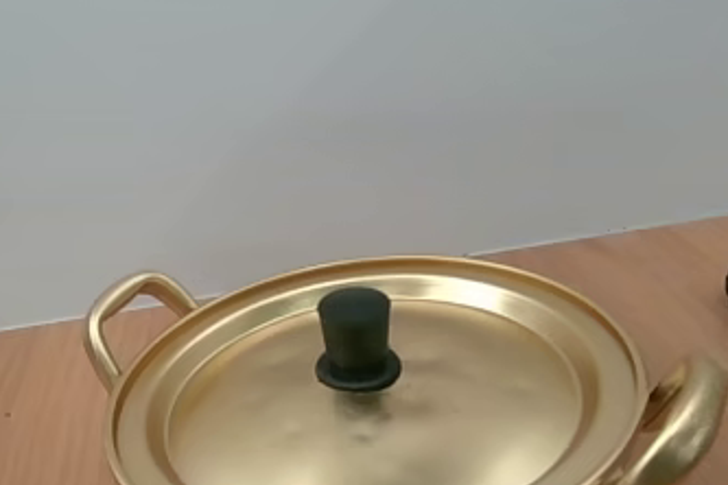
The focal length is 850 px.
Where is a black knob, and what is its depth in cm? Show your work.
Location: (357, 363)
Opposite edges: (358, 287), (358, 392)
Size in pixels = 392 - 287 = 105 px
True size ≈ 3.3 cm
Distance = focal length · true size / size in pixels = 850 · 3.3 / 105 = 26.7 cm
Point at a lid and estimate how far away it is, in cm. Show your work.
Location: (392, 413)
Opposite edges: (110, 431), (643, 395)
Size in pixels = √((643 - 110)² + (431 - 395)²) = 534 px
True size ≈ 16.1 cm
Distance = focal length · true size / size in pixels = 850 · 16.1 / 534 = 25.6 cm
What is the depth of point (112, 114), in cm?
44.3
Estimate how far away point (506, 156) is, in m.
0.472
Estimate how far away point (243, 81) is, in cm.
44.0
